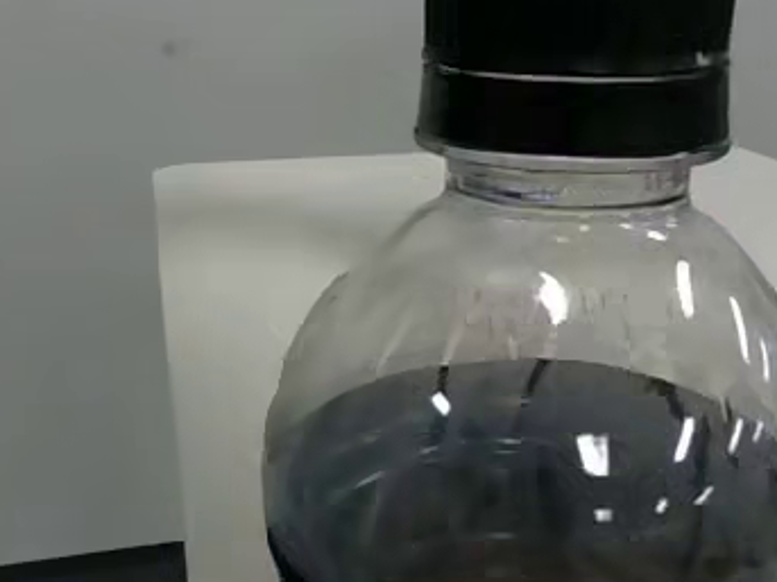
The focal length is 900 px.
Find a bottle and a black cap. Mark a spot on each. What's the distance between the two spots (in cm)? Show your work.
Bottle: at (558, 533), depth: about 8.1 cm
Black cap: at (569, 30), depth: about 7.8 cm
Offset across the image: about 4.5 cm
Depth offset = 8.1 - 7.8 = 0.3 cm
Straight-line distance = sqrt(offset across the image^2 + depth offset^2) = sqrt(4.5^2 + 0.3^2) = 4.5 cm
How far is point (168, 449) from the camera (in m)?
1.494
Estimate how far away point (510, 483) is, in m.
0.082
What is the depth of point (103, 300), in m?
1.355
